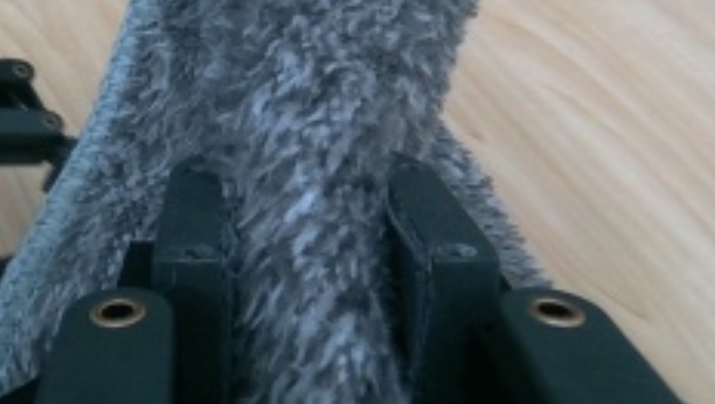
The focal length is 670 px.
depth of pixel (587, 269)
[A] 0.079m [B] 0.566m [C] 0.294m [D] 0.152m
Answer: C
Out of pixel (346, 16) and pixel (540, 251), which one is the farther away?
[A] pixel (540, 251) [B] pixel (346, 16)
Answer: A
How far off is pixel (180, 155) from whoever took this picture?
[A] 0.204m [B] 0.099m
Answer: B
